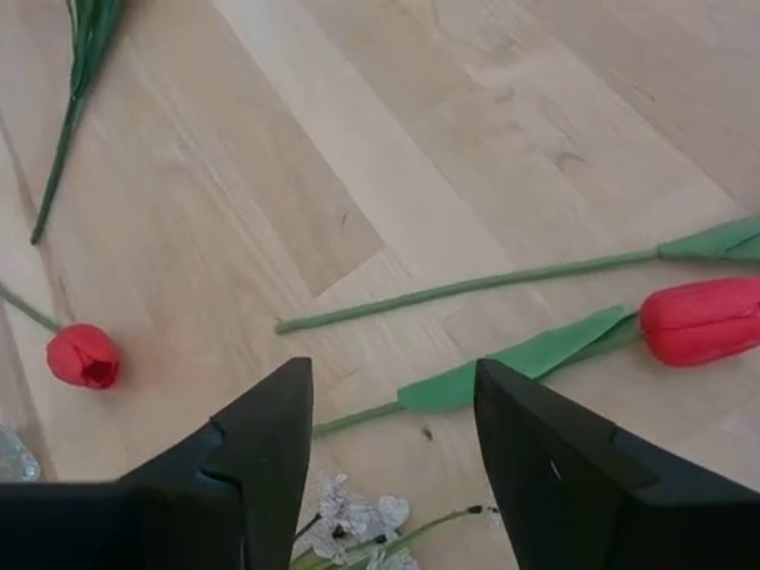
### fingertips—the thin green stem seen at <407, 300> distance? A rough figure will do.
16cm

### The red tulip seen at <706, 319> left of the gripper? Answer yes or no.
no

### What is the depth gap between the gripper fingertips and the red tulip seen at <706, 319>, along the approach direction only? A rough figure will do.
9cm

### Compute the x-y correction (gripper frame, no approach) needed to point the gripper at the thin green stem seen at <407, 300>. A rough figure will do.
right 2cm and down 4cm

